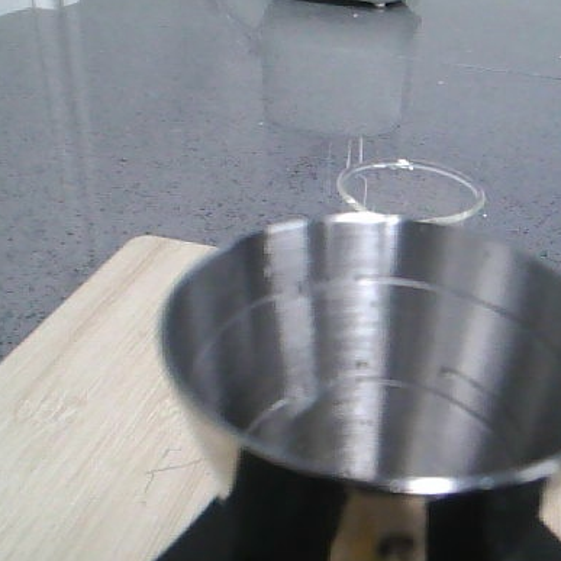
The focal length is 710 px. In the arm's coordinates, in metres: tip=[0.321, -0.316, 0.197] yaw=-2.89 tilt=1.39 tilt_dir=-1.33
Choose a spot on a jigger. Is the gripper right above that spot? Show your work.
Jigger: pixel (396, 348)
Going straight down, the gripper lands at: (365, 493)
Error right in the image ~ 0.003 m
Error up in the image ~ -0.002 m
Image right, in the arm's axes = (cos(yaw), sin(yaw)) = (cos(-2.89), sin(-2.89)) = (-0.969, -0.249)
Image up, in the arm's axes = (-sin(yaw), cos(yaw)) = (0.249, -0.969)
Move = error right * image right + error up * image up = 0.003 * (-0.969, -0.249) + (-0.002) * (0.249, -0.969) = (-0.003, 0.001) m
New position = tip + move = (0.321, -0.316) + (-0.003, 0.001) = (0.318, -0.315) m
Length of the move = sqrt((-0.003)**2 + 0.001**2) = 0.003 m
Lined up (within 0.02 m)? 0.003 < 0.02, so yes
